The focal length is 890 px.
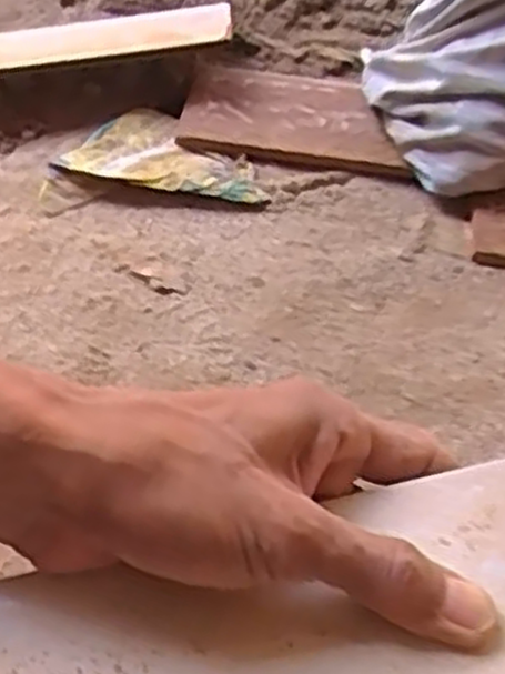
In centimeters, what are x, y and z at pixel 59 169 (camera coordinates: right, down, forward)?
(-12.2, -10.4, 55.5)

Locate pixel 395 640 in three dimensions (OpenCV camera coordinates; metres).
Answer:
(0.043, 0.091, 0.265)

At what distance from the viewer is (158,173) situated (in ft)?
1.825

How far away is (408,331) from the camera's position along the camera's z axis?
0.493 m

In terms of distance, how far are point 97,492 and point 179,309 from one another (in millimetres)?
252

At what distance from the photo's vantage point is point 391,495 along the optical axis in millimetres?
305

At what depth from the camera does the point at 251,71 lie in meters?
0.650

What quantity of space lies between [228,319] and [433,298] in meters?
0.119

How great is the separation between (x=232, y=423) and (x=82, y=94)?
43.5 cm

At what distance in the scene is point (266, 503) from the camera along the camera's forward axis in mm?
250

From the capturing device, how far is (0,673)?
0.805ft

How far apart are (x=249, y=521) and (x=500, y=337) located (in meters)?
0.285

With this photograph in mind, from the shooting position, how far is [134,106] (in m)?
0.634

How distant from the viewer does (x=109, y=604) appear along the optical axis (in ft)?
0.861

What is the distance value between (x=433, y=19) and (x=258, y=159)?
131mm

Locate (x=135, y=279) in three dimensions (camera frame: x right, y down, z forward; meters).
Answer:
(-0.066, -0.032, 0.500)

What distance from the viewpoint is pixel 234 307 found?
49.0cm
